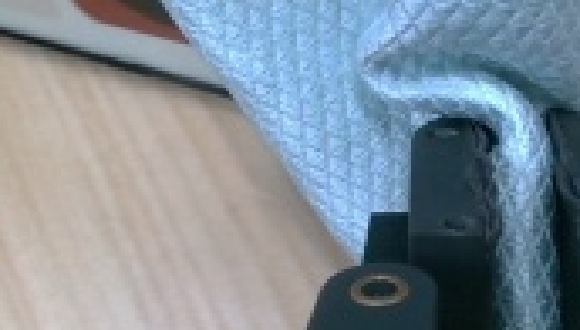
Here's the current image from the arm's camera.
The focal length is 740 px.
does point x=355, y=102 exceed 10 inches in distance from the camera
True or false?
False
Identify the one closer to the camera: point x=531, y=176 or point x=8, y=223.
Point x=531, y=176
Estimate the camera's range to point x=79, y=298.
6.6 inches
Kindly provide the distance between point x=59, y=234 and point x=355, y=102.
3.7 inches
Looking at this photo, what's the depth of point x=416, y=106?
3.9 inches
